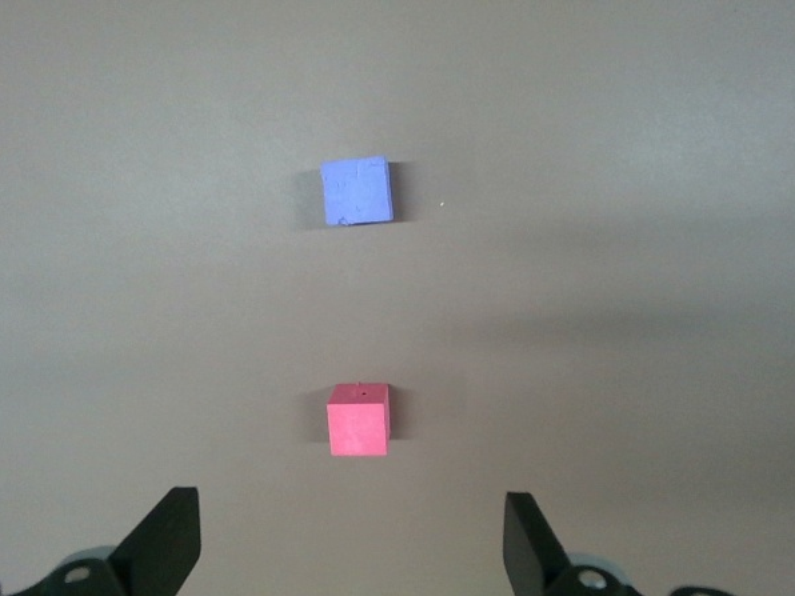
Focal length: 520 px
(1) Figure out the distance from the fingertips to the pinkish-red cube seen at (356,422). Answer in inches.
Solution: 15.0 inches
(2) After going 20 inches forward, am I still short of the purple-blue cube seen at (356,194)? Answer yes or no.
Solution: no
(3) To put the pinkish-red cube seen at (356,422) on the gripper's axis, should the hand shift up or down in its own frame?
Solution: down
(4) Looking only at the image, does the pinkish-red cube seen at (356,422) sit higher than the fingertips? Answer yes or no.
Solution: yes
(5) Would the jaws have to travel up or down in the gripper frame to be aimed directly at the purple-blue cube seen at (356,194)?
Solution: up
